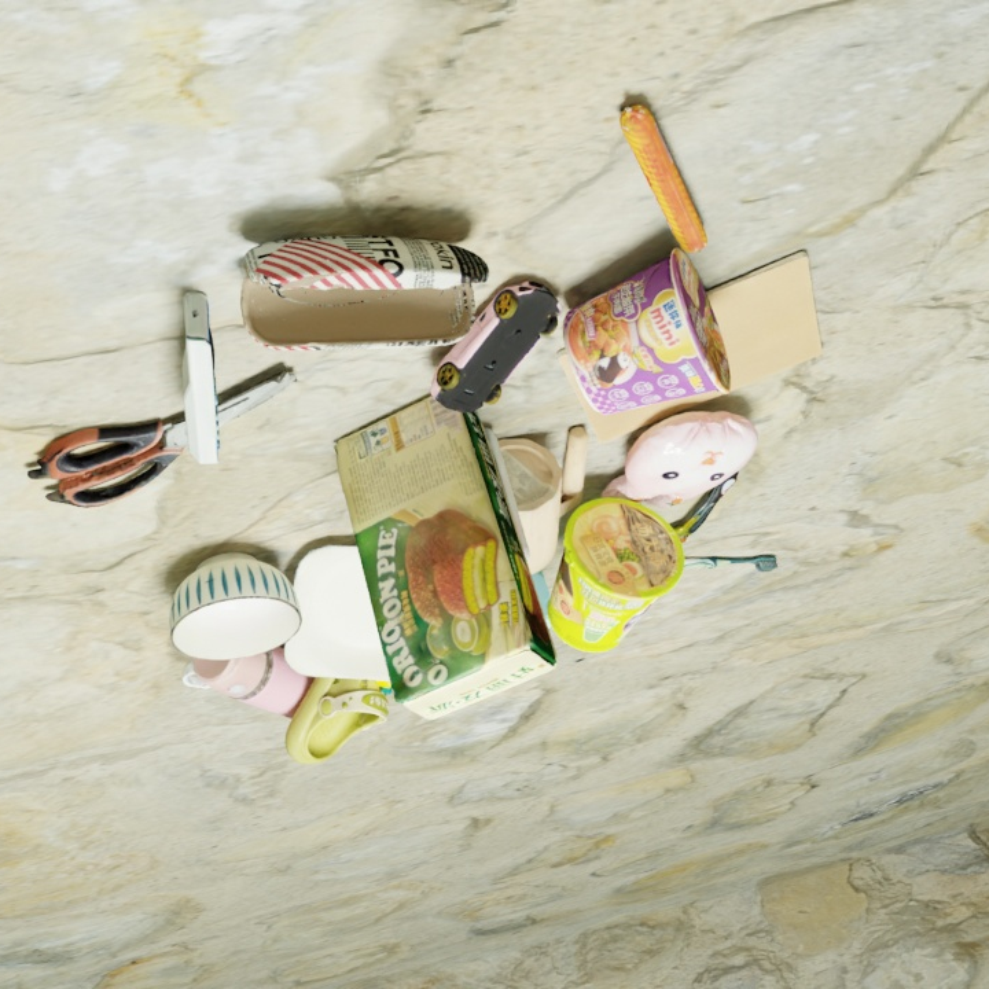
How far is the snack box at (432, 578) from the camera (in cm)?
97.9
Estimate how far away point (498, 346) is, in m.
0.930
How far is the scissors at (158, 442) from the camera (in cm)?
94.8
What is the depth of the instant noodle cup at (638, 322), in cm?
93.7
